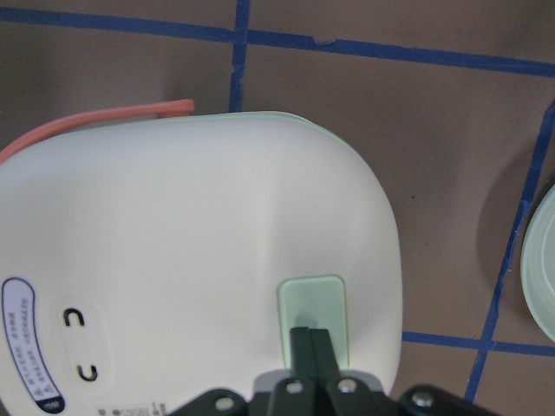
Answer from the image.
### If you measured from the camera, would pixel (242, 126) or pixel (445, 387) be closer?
pixel (242, 126)

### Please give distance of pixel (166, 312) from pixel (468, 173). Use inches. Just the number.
10.4

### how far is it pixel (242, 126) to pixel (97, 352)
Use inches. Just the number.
4.1

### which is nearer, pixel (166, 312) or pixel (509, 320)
pixel (166, 312)

